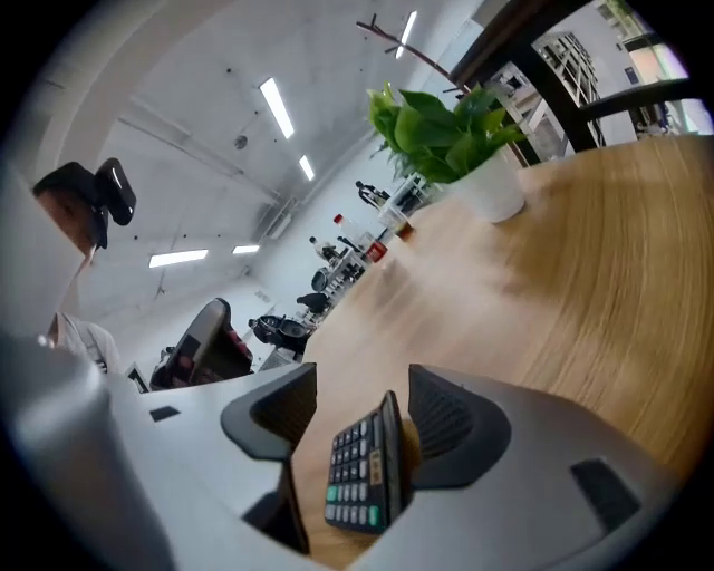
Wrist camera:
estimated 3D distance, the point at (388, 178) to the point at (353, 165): 1398 mm.
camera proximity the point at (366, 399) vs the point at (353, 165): The point at (366, 399).
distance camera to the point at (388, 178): 5640 mm.
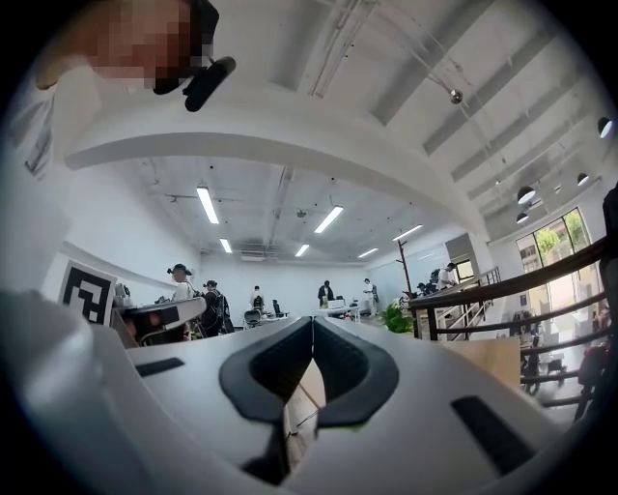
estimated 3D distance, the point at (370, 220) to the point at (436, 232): 2716 mm.
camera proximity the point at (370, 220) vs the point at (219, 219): The point at (219, 219).
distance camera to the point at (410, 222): 5603 mm.
